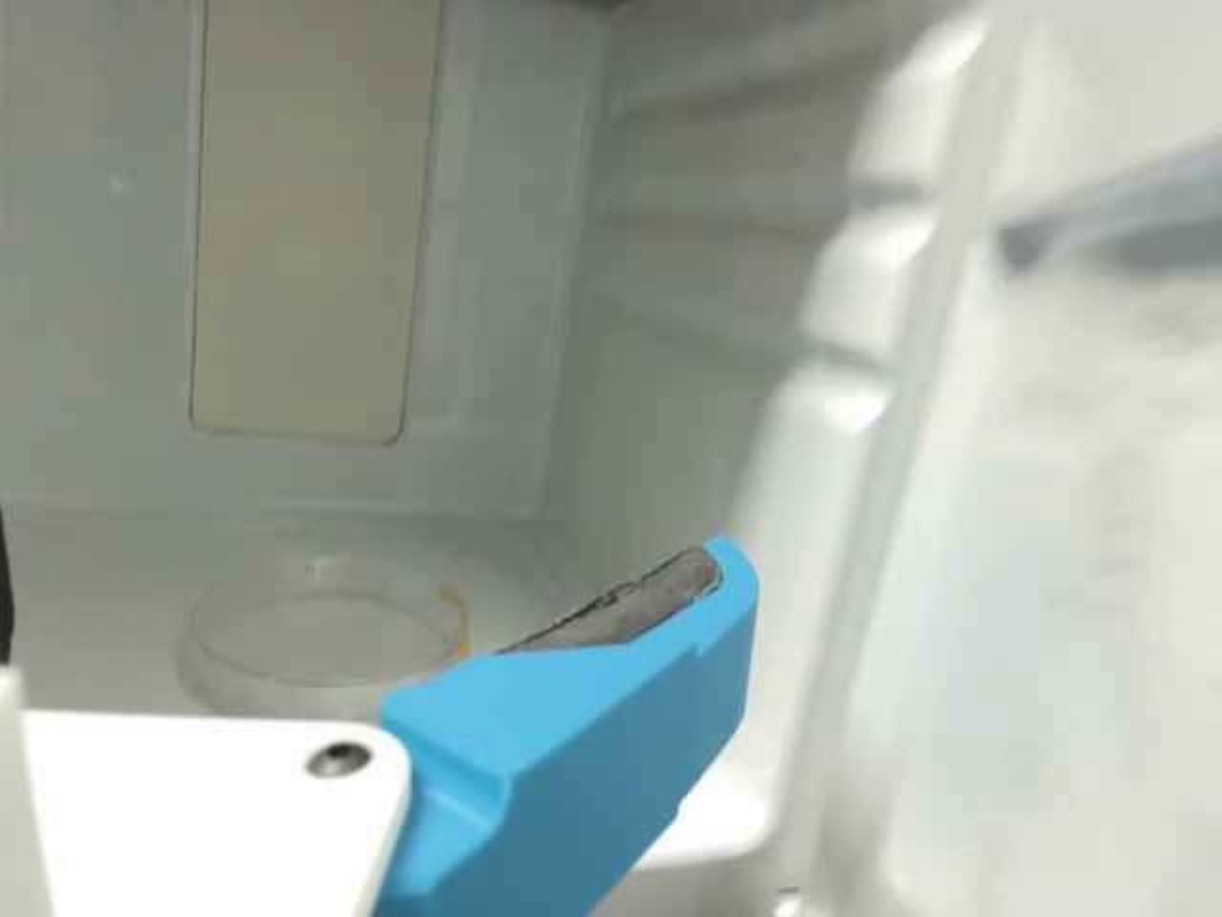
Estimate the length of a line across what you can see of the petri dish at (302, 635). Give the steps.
Real size ~ 10.6 cm
Edge pixels: (189, 628), (467, 644)
Size in the image = sqrt((467 - 189)**2 + (644 - 628)**2) = 278 px
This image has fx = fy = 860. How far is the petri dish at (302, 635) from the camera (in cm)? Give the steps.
Distance = focal length * real size / size in the image = 860 * 10.6 / 278 = 32.8 cm
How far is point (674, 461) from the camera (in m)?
0.34
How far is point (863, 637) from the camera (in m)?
0.24
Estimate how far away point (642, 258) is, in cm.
38.7
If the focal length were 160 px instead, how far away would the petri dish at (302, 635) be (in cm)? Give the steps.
Distance = focal length * real size / size in the image = 160 * 10.6 / 278 = 6.1 cm
